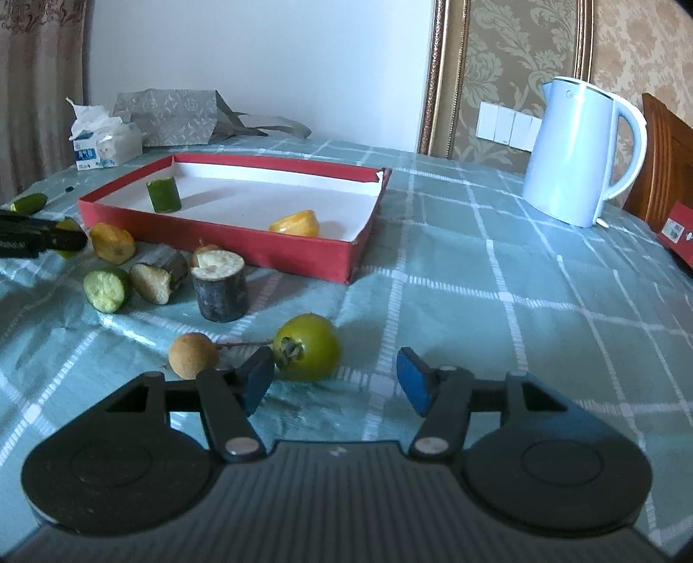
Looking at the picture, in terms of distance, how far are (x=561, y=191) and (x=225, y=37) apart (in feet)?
3.034

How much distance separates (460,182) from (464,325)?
0.363 metres

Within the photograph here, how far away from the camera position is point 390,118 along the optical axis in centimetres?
76.7

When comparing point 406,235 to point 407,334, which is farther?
point 406,235

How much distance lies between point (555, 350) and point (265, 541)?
0.751ft

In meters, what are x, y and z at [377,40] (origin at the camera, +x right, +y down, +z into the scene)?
(0.105, -0.597, 0.659)

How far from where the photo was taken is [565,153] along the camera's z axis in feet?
1.255

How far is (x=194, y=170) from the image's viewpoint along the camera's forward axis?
0.418 m

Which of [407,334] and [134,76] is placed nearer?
[407,334]

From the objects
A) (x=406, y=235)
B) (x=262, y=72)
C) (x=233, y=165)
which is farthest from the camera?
(x=262, y=72)

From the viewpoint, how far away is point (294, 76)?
749 millimetres

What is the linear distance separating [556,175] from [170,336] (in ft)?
1.765

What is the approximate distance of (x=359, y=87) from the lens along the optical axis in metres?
0.738

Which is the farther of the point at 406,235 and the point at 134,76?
the point at 134,76

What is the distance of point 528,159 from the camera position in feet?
2.145

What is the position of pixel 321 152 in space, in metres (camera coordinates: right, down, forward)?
(-0.028, -0.225, 0.565)

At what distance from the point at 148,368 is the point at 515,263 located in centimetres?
31.8

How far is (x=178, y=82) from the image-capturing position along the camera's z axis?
2.631 ft

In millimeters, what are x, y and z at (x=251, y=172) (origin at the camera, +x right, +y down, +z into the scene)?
(-112, -135, 404)

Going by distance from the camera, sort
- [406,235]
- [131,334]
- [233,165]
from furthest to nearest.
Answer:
[233,165] → [406,235] → [131,334]

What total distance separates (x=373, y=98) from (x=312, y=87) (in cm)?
16.4

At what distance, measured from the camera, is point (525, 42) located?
1.655ft

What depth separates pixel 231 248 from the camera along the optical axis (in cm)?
24.0
